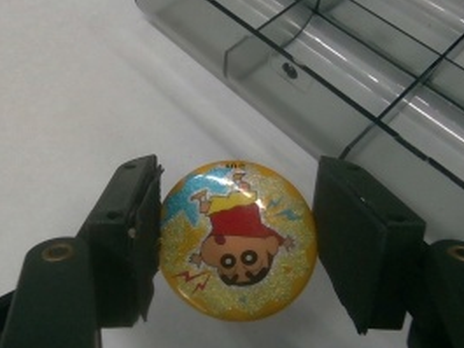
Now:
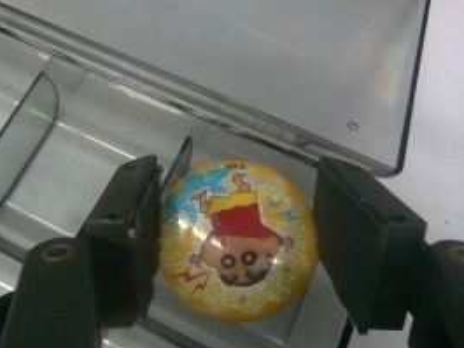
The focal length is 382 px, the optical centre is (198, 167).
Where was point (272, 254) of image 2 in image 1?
moved
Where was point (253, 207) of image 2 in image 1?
moved
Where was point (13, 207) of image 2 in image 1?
[334, 17]
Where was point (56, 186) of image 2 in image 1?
[367, 17]
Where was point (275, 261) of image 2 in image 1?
moved
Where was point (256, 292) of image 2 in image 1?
moved
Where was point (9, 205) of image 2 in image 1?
[332, 16]
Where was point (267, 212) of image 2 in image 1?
moved
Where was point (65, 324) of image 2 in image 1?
on the gripper
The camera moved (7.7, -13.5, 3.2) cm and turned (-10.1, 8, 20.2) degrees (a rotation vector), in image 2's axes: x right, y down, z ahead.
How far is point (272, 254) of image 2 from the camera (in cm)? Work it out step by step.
In image 1: it moved, so can't triangulate
Depth by eye: about 8.4 cm
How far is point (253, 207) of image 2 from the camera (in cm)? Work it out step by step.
In image 1: it moved, so can't triangulate
Depth by eye: about 8.9 cm
